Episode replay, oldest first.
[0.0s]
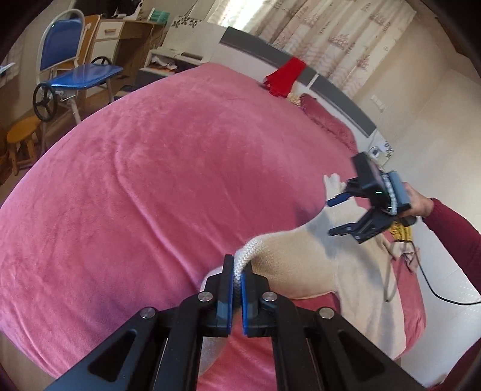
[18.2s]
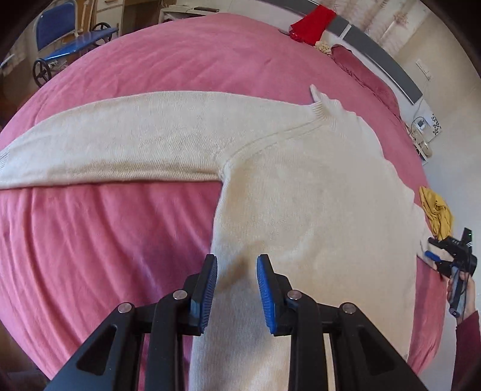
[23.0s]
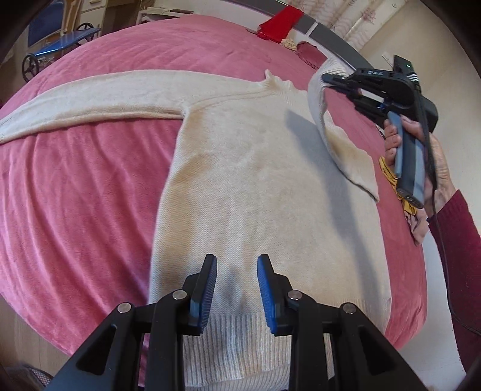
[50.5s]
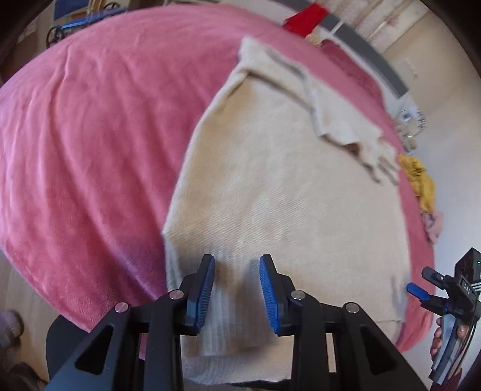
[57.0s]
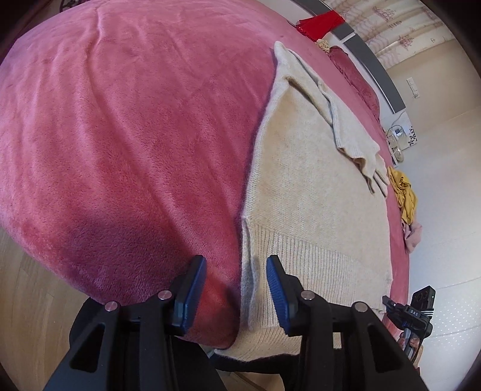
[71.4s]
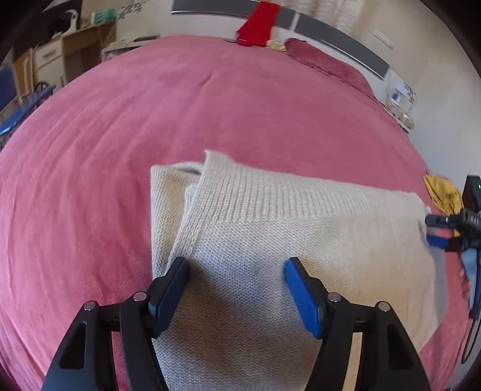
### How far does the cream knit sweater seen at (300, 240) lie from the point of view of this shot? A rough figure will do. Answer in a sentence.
The cream knit sweater seen at (300, 240) has a depth from the camera of 12 cm.

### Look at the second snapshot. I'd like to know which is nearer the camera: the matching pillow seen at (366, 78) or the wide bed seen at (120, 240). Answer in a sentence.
For the matching pillow seen at (366, 78) versus the wide bed seen at (120, 240), closer to the camera is the wide bed.

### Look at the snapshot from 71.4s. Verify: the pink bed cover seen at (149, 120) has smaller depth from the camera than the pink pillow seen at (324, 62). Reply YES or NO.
YES

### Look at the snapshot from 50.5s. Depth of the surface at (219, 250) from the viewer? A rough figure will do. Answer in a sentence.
The surface at (219, 250) has a depth from the camera of 13 cm.

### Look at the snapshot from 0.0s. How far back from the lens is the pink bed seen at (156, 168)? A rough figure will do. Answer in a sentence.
The camera is separated from the pink bed seen at (156, 168) by 28 cm.

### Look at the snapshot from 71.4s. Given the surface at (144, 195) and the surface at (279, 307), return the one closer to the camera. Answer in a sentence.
Between the surface at (279, 307) and the surface at (144, 195), the nearer to the camera turns out to be the surface at (279, 307).

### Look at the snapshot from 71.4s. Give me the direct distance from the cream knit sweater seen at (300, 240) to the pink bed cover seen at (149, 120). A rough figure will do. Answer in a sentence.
The cream knit sweater seen at (300, 240) and the pink bed cover seen at (149, 120) sit about 22 cm from each other.

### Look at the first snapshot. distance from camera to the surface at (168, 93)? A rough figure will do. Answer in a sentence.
The surface at (168, 93) has a depth from the camera of 47 cm.

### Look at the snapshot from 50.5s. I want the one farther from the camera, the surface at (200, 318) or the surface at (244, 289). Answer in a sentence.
Given the surface at (200, 318) and the surface at (244, 289), the farther one from the lens is the surface at (244, 289).

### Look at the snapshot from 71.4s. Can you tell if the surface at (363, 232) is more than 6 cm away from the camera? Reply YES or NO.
YES

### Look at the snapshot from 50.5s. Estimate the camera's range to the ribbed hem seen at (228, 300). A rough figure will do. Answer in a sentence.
The ribbed hem seen at (228, 300) sits 12 cm from the camera.

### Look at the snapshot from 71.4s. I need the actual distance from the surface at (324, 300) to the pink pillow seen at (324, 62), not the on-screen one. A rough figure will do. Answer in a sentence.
The 3D distance between the surface at (324, 300) and the pink pillow seen at (324, 62) comes to 140 cm.

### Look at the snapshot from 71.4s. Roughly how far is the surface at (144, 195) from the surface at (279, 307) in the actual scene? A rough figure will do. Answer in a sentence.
Going straight from the surface at (144, 195) to the surface at (279, 307) covers 13 cm.

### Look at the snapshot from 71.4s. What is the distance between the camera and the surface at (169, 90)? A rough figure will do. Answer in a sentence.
The distance from the camera to the surface at (169, 90) comes out to 26 cm.

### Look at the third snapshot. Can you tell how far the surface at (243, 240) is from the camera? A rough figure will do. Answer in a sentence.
The surface at (243, 240) appears at a camera distance of 19 cm.

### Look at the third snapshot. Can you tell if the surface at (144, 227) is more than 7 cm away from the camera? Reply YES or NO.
YES

